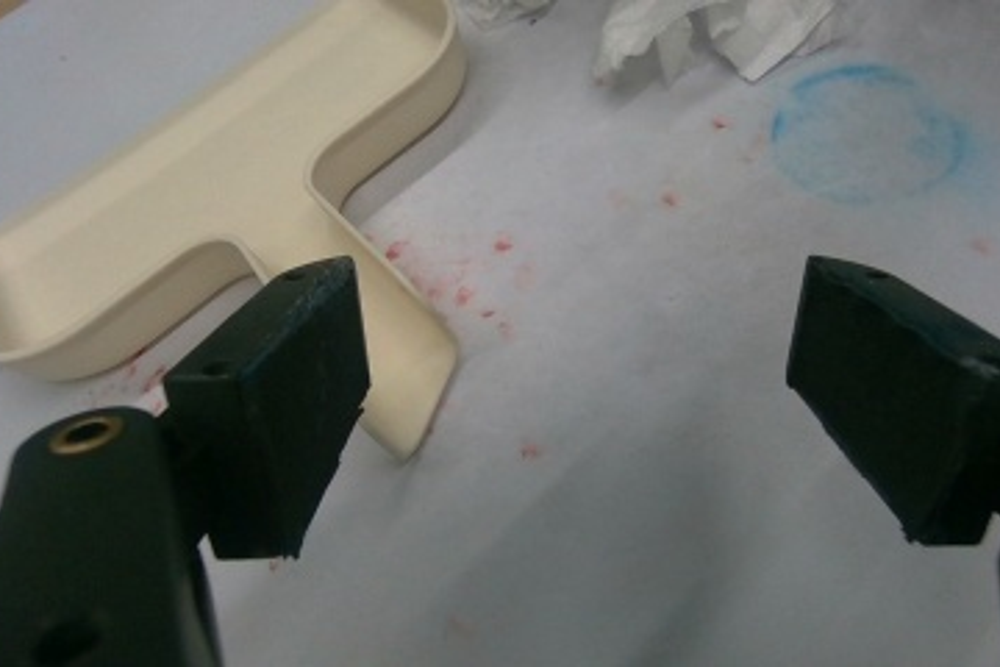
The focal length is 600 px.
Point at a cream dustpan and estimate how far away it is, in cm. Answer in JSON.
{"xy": [206, 209], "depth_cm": 19.4}
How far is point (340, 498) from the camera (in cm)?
13.5
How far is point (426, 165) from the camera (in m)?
0.182
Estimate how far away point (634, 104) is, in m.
0.176
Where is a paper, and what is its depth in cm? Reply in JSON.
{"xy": [762, 31], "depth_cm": 17.8}
